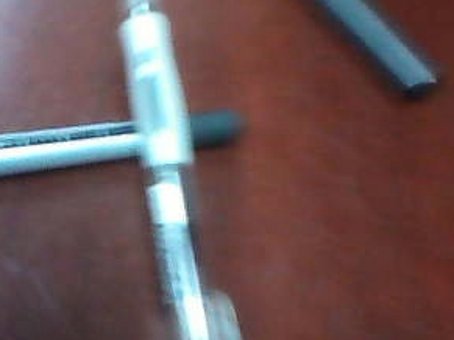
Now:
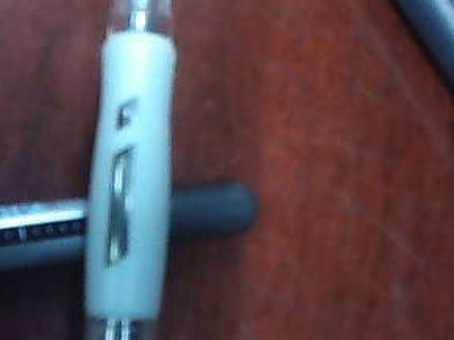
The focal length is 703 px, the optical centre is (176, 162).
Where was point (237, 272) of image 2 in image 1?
[239, 168]
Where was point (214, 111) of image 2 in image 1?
[212, 77]
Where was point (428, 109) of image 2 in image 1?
[353, 69]
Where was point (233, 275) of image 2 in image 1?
[236, 170]
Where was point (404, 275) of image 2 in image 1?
[351, 169]
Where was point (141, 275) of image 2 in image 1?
[178, 144]
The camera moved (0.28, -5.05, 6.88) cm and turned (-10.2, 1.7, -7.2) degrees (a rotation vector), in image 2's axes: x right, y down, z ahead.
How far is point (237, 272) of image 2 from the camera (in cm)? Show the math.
Match in image 1: (239, 168)
Lens distortion: small
Corrected for the turn = (239, 168) rotated by (10.2, -1.7, 7.2) degrees = (225, 49)
Parallax in y = 49 - 272 = -223 px
Pixels from centre = 49 - 162 = -113 px
Depth = (focal length * move down - pixels from centre * move ahead) / parallax = (703 * (-5.05) - (-113) * 6.88) / (-223) = (-3550.15 - (-777.44)) / (-223) = -2772.71 / (-223) = 12.4 cm
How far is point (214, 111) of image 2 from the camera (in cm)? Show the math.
Match in image 1: (212, 77)
Lens distortion: small
Corrected for the turn = (212, 77) rotated by (10.2, -1.7, 7.2) degrees = (211, -50)
Parallax in y = -50 - 111 = -161 px
Pixels from centre = -50 - 162 = -212 px
Depth = (focal length * move down - pixels from centre * move ahead) / parallax = (703 * (-5.05) - (-212) * 6.88) / (-161) = (-3550.15 - (-1458.56)) / (-161) = -2091.59 / (-161) = 13.0 cm
